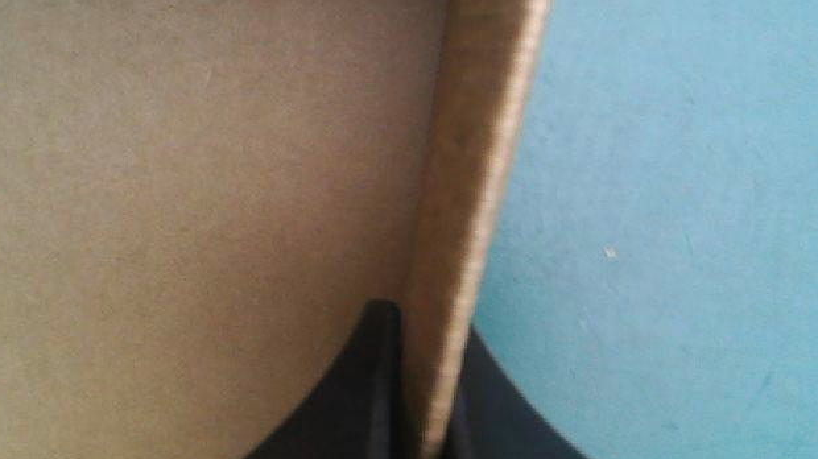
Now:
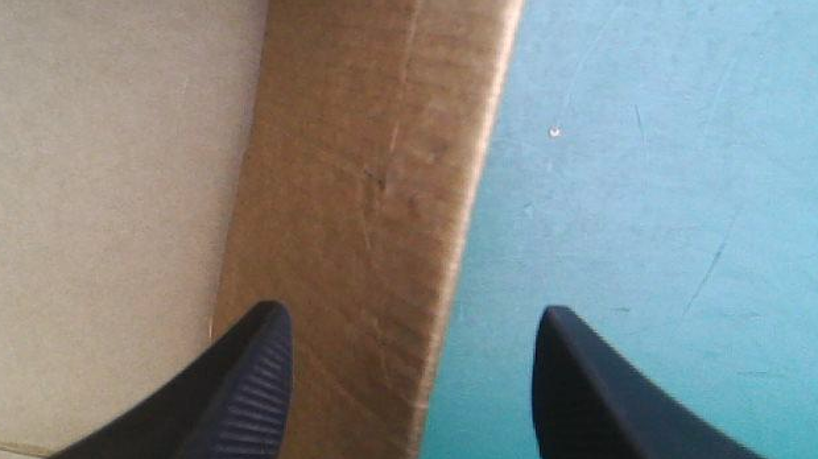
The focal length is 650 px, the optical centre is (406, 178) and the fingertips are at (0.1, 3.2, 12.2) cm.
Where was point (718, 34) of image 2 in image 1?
[765, 178]
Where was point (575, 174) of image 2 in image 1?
[628, 292]
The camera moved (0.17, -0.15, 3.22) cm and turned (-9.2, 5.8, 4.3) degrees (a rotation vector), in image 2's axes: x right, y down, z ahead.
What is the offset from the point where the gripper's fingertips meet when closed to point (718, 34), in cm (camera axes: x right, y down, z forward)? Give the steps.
Match in image 1: (765, 178)
Lens distortion: small
Without the rotation = (765, 178) rotated by (9.2, -5.8, -4.3) degrees = (683, 51)
Parallax in x = 683 - 718 = -35 px
Pixels from centre = 683 - 406 = 277 px
Depth = (focal length · move right - pixels from centre · move ahead) / parallax = (650 · 0.17 - 277 · 3.22) / (-35) = (110.5 - 891.94) / (-35) = -781.44 / (-35) = 22.3 cm
Right of the camera = (x - centre x) · depth / focal length = (718 - 406) · 22.3 / 650 = 10.7 cm
Down from the camera = (y - centre y) · depth / focal length = (34 - 178) · 22.3 / 650 = -4.9 cm
From the fingertips = (right, down, depth) - fingertips = (10.7, -4.9, 22.3) - (0.1, 3.2, 12.2) = (10.6, -8.1, 10.1) cm
Between the fingers? no
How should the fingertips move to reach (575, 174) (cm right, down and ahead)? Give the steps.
Match in image 1: (628, 292)
Lens distortion: small
Without the rotation = (628, 292) rotated by (9.2, -5.8, -4.3) degrees = (558, 171)
Parallax in x = 558 - 575 = -17 px
Pixels from centre = 558 - 406 = 152 px
Depth = (focal length · move right - pixels from centre · move ahead) / parallax = (650 · 0.17 - 152 · 3.22) / (-17) = (110.5 - 489.44) / (-17) = -378.94 / (-17) = 22.3 cm
Right of the camera = (x - centre x) · depth / focal length = (575 - 406) · 22.3 / 650 = 5.8 cm
Down from the camera = (y - centre y) · depth / focal length = (174 - 178) · 22.3 / 650 = -0.1 cm
From the fingertips = (right, down, depth) - fingertips = (5.8, -0.1, 22.3) - (0.1, 3.2, 12.2) = (5.7, -3.3, 10.1) cm
Between the fingers? no
